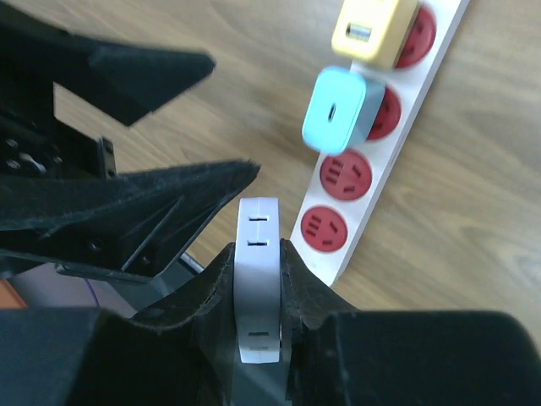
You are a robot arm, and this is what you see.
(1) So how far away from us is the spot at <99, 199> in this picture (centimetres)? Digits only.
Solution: 13.3
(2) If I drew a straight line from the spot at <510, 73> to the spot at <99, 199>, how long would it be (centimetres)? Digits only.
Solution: 22.7
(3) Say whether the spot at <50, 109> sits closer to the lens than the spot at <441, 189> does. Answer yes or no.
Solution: yes
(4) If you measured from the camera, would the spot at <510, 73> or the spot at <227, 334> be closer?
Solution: spot at <227, 334>
